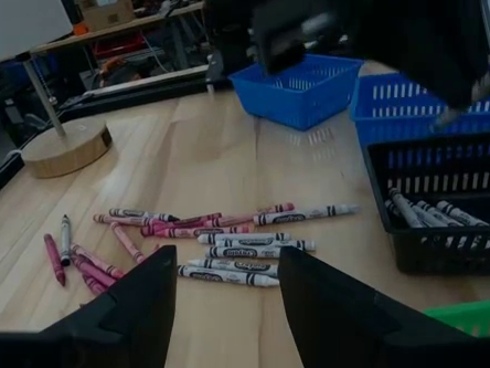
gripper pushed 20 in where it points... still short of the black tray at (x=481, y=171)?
no
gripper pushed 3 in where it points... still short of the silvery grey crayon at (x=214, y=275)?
yes
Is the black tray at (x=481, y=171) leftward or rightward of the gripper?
right
